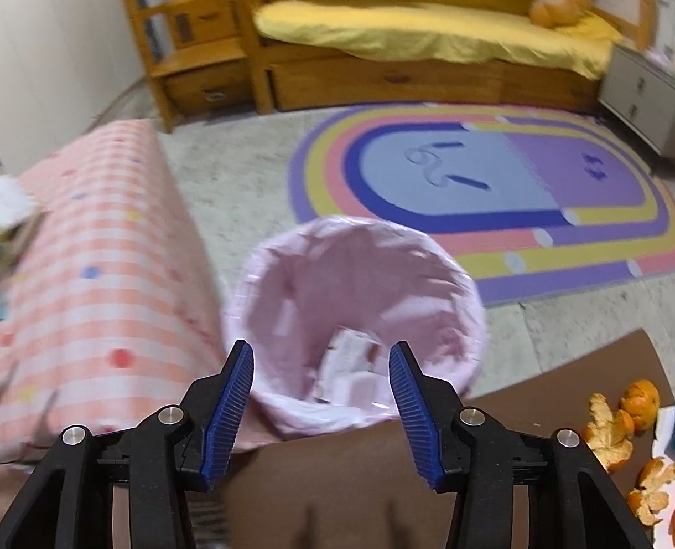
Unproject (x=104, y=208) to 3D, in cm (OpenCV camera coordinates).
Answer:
(-22.4, -6.3, 26.9)

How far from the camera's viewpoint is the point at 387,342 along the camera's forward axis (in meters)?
0.524

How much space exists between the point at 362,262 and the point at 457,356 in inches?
7.48

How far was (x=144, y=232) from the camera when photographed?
0.921 ft

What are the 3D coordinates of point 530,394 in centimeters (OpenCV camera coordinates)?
(17.4, 10.8, 25.9)

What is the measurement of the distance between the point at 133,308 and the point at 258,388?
0.143m

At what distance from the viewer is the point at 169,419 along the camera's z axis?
0.069 metres

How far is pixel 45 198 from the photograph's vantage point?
291 mm

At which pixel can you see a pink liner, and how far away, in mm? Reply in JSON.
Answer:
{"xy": [372, 272], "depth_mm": 473}

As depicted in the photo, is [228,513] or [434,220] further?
[434,220]

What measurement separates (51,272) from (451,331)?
401 mm

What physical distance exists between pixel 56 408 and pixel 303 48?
4.144ft

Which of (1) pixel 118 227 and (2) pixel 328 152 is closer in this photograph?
(1) pixel 118 227

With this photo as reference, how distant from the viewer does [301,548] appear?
0.193 meters

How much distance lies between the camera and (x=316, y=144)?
41.66 inches

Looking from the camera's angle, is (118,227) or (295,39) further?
(295,39)

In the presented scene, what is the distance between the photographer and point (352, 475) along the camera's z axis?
0.230 m

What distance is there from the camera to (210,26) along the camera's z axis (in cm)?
117.5
